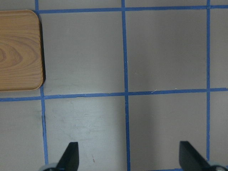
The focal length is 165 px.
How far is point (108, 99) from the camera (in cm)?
47.9
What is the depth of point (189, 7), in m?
0.468
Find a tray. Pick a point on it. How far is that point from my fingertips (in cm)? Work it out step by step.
Where the fingertips would meet: pixel (127, 145), depth ≈ 16.0 cm
Tray: pixel (17, 49), depth ≈ 46.2 cm
Ahead = object depth − fingertip depth = 46.2 − 16.0 = 30.2 cm
Right of the fingertips ≈ -28.6 cm
Down from the fingertips ≈ -15.7 cm
Distance = √(ahead² + right² + down²) = √(30.2² + (-28.6)² + (-15.7)²) = 44.5 cm
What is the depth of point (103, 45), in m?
0.470
